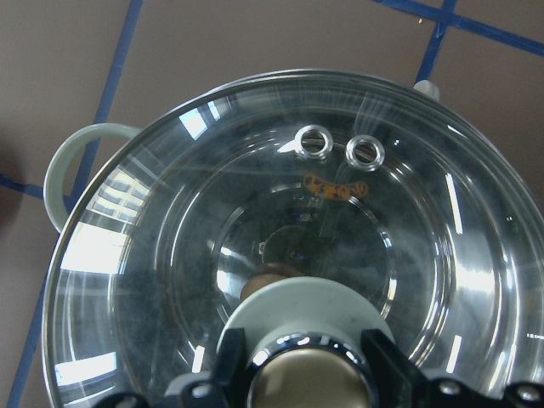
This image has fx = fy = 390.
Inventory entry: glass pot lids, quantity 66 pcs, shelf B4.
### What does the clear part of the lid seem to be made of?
Glass

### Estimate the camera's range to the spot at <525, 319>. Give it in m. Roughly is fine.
0.20 meters

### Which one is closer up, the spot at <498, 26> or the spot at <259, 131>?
the spot at <259, 131>

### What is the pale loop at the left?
A pot handle

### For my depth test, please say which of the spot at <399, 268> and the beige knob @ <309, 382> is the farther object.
the spot at <399, 268>

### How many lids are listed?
The entry lists 66 pcs.

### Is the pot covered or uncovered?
Covered

